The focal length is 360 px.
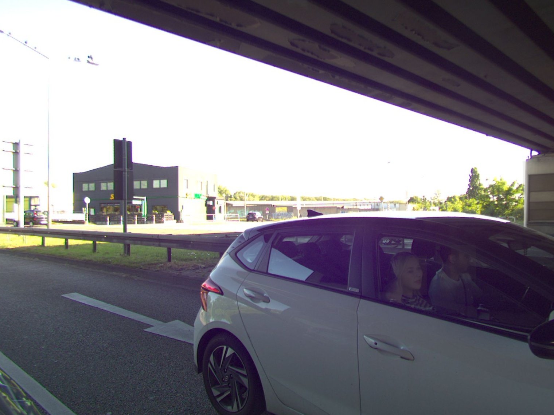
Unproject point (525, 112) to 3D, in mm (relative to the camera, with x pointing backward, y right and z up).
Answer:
(-13165, 9309, 3475)

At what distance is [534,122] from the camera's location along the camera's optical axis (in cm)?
1460

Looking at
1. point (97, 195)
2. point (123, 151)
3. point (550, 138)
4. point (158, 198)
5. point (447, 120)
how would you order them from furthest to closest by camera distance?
point (97, 195) > point (158, 198) > point (550, 138) > point (447, 120) > point (123, 151)

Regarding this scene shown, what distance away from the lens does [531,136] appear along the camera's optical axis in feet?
56.4

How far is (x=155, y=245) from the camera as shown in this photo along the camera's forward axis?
8.99 meters

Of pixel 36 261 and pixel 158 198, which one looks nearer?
pixel 36 261

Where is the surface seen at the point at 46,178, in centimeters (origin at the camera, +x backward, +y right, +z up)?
(-1982, -1213, 151)

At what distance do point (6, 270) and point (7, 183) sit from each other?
1440 centimetres

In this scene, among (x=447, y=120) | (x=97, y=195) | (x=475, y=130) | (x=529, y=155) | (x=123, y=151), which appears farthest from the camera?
(x=97, y=195)

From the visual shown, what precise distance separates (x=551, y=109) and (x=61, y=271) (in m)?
16.5

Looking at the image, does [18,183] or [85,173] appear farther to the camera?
[85,173]

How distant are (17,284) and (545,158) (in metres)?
24.8

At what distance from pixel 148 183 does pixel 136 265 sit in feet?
143

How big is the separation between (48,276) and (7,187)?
53.5ft

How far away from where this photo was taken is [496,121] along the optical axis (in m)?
14.4

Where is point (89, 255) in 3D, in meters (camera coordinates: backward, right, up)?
(-11.27, -5.63, -1.42)

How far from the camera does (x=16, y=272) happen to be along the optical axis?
31.1ft

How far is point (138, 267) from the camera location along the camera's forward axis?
8712 millimetres

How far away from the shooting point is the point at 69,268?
9.90 m

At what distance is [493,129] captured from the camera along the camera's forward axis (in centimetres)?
1649

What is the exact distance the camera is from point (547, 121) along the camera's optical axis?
1454 centimetres

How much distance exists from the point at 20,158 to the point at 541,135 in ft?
92.0

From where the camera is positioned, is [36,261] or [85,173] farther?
[85,173]
